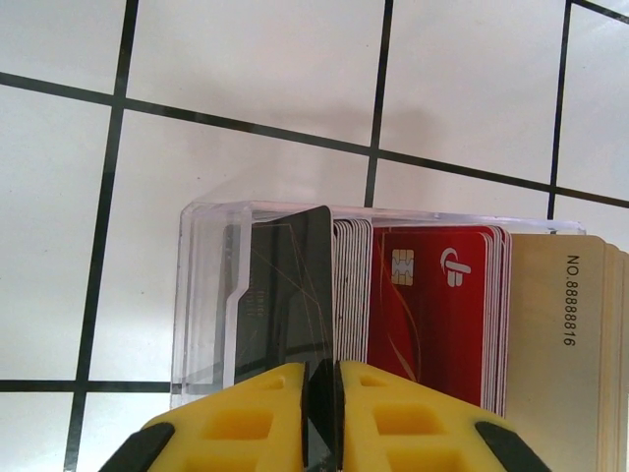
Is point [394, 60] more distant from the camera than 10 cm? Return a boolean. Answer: true
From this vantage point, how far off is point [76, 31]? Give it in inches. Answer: It's about 5.2 in away.
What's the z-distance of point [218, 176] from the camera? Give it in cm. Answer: 14.6 cm, roughly.
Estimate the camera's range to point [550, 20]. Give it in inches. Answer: Roughly 7.6 in.
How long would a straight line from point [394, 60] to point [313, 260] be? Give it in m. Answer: Roughly 0.118 m.
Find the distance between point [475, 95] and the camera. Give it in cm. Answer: Its depth is about 18.0 cm.
